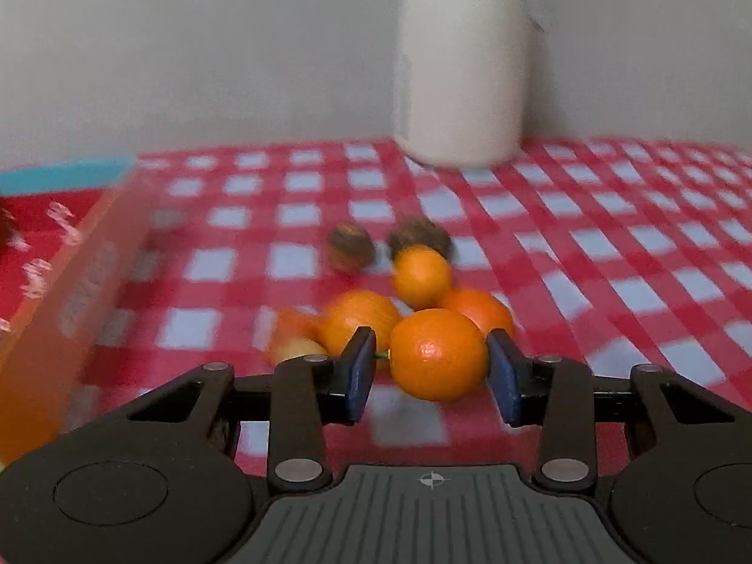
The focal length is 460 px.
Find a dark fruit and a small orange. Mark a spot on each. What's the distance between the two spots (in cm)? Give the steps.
Dark fruit: at (349, 244), depth ≈ 26.9 cm
Small orange: at (468, 299), depth ≈ 20.7 cm
Offset across the image ≈ 7.0 cm
Depth offset = 26.9 - 20.7 = 6.2 cm
Distance = √(offset across the image² + depth offset²) = √(7.0² + 6.2²) = 9.4 cm
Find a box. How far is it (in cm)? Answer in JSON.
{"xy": [42, 246], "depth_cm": 26.0}
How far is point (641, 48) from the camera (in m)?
0.535
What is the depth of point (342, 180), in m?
0.394
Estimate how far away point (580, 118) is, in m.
0.570
